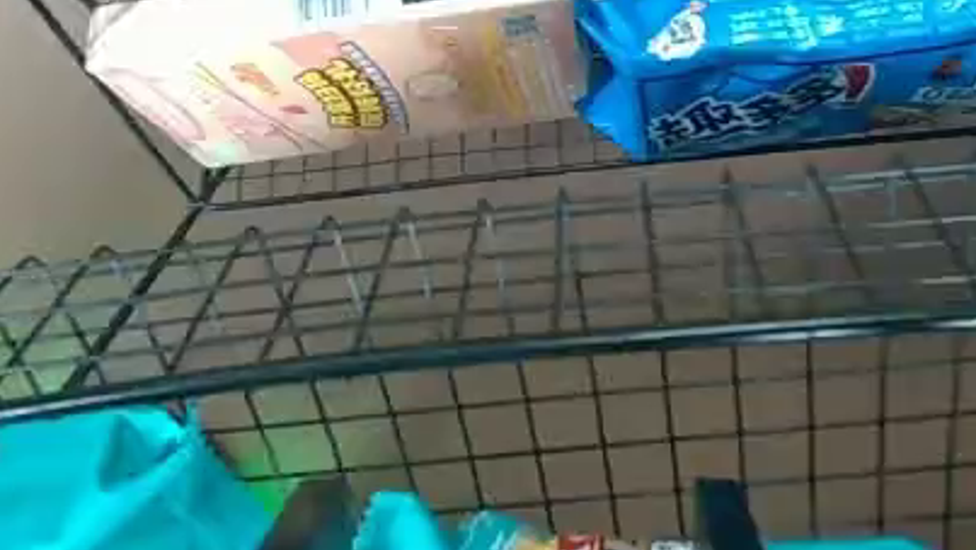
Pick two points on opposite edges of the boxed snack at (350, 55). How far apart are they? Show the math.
Real size ~ 15.3 cm
Opposite edges: (113, 91), (576, 22)
Size in pixels = sqrt((576 - 113)**2 + (91 - 22)**2) = 468 px
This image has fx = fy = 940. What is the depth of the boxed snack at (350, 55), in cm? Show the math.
Depth = focal length * real size / size in pixels = 940 * 15.3 / 468 = 30.7 cm
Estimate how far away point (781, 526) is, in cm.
64.8
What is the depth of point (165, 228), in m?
0.567
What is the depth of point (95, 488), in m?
0.182
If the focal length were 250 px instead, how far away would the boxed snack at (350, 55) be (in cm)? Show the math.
Depth = focal length * real size / size in pixels = 250 * 15.3 / 468 = 8.2 cm
